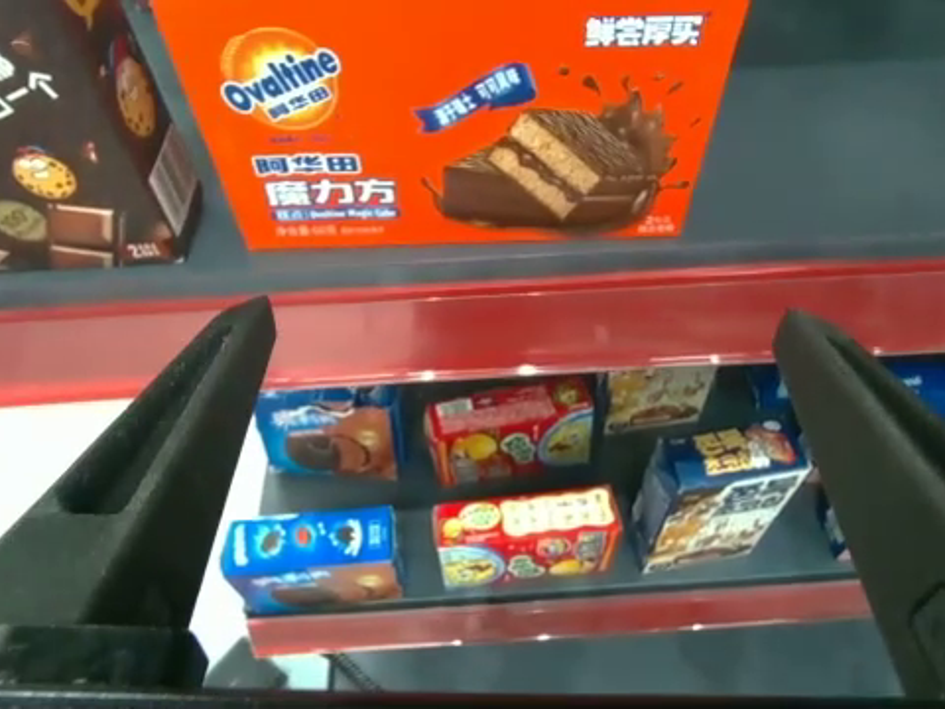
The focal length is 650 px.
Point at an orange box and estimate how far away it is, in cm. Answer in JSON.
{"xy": [493, 119], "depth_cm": 21.0}
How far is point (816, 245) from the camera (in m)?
0.255
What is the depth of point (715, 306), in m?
0.252
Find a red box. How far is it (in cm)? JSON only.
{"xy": [532, 534], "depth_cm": 52.5}
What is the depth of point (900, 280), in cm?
25.3
